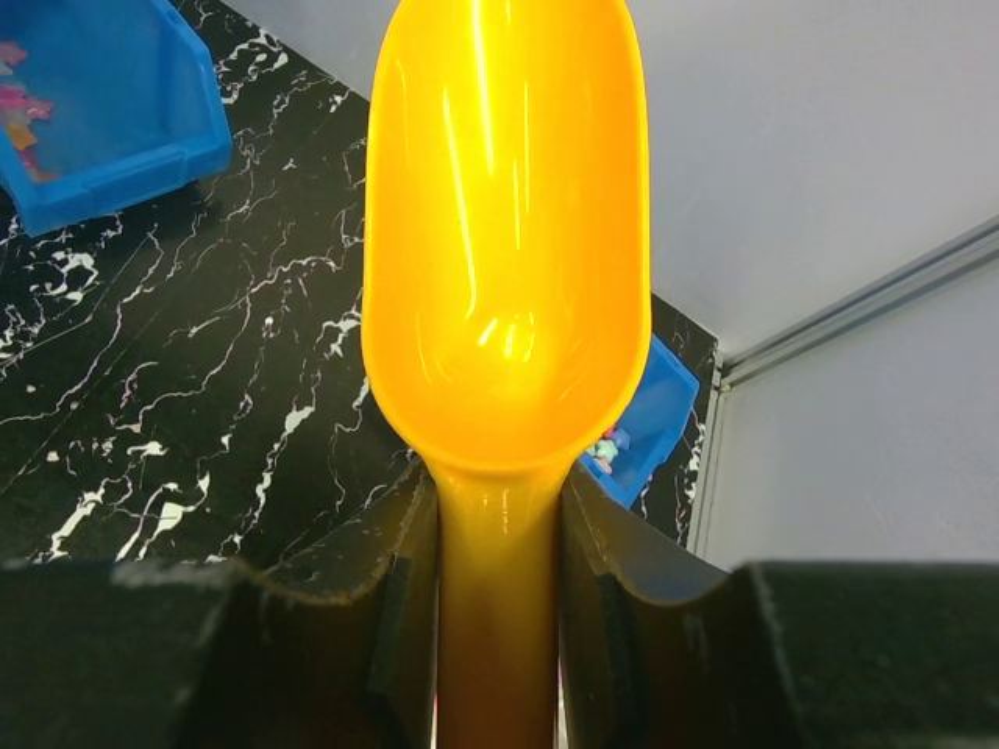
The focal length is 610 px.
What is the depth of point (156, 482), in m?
0.410
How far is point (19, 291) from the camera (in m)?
0.415
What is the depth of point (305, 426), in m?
0.473
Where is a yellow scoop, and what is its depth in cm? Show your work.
Pixel: (504, 323)
Edge pixels: (369, 374), (640, 374)
Span in the image = 640 - 369 = 271 px
Physical span: about 5.1 cm
Distance from the camera = focal length * physical span / span in the image = 610 * 5.1 / 271 = 11.5 cm
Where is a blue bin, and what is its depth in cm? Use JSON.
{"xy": [136, 128], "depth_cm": 49.7}
